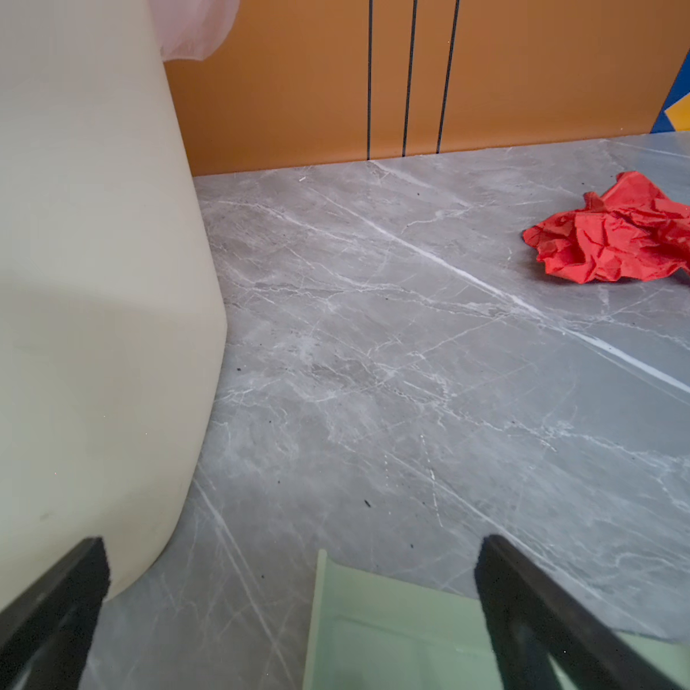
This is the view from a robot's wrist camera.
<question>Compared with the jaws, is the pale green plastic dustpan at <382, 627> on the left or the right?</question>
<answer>right</answer>
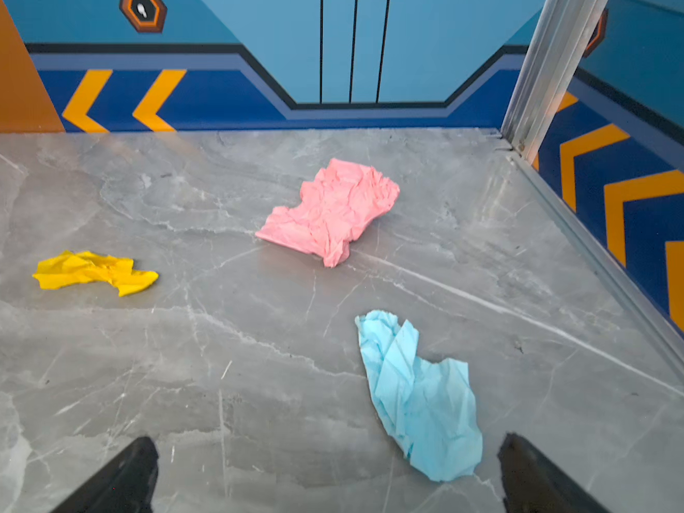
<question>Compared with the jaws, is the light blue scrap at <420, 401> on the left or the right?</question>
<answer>right</answer>
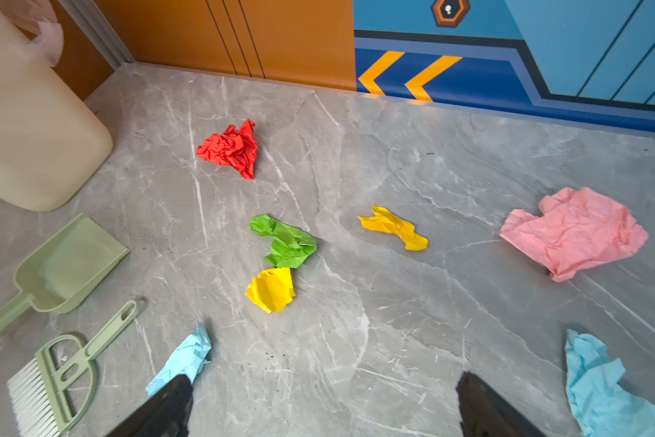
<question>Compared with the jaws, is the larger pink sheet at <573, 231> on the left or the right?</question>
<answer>right</answer>
